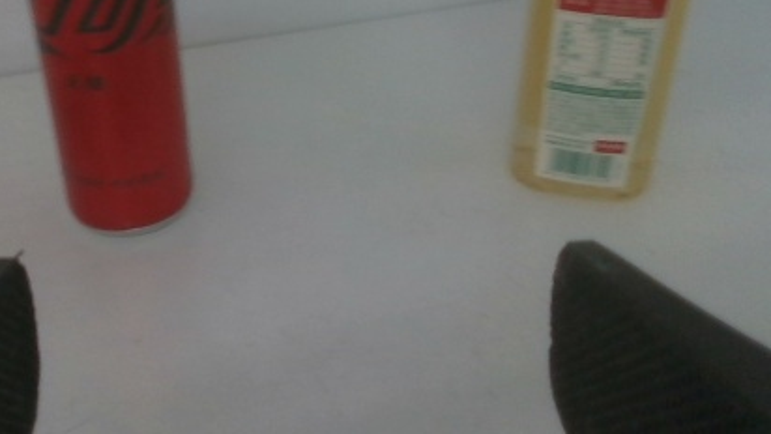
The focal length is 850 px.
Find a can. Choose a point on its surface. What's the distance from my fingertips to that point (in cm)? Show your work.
Where the fingertips would meet: pixel (290, 317), depth: about 11.9 cm
Can: pixel (103, 45), depth: about 32.2 cm
Forward = object depth - fingertip depth = 32.2 - 11.9 = 20.3 cm
Right of the fingertips: about -6.4 cm
Down from the fingertips: about -5.1 cm
Distance = sqrt(forward^2 + right^2 + down^2) = sqrt(20.3^2 + (-6.4)^2 + (-5.1)^2) = 21.9 cm
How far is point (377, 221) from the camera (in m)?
0.372
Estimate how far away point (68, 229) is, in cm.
37.7
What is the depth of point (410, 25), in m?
0.566
